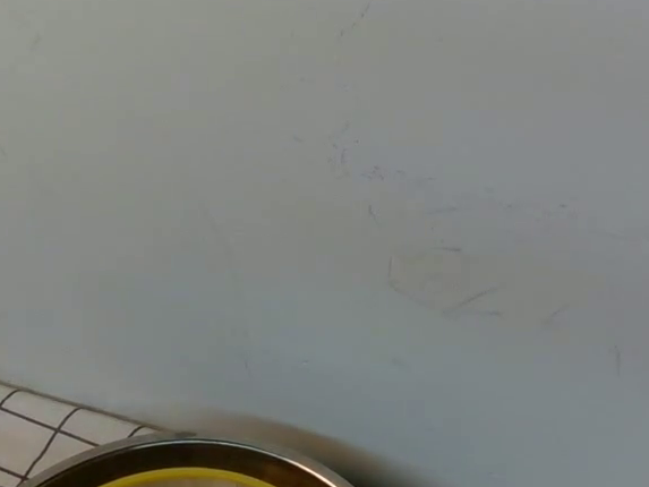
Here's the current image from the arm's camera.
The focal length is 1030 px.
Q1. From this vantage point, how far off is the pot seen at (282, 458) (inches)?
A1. 23.9

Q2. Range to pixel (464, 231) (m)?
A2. 0.485

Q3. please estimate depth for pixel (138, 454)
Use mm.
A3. 606

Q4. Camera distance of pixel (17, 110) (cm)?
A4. 54.0

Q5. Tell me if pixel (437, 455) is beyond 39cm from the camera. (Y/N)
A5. Y

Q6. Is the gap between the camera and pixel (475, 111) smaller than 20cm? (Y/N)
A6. N

